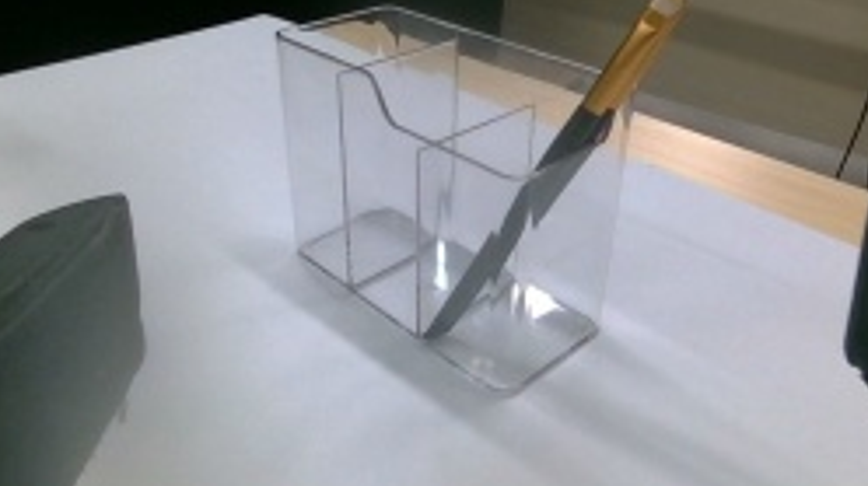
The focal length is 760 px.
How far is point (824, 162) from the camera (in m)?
1.43
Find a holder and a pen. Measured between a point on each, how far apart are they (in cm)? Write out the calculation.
Holder: at (428, 106), depth ≈ 30.3 cm
Pen: at (582, 131), depth ≈ 23.0 cm
Offset across the image ≈ 4.8 cm
Depth offset = 30.3 - 23.0 = 7.3 cm
Total distance = sqrt(offset across the image^2 + depth offset^2) = sqrt(4.8^2 + 7.3^2) = 8.7 cm
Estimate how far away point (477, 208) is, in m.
0.23
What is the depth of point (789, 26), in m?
1.40
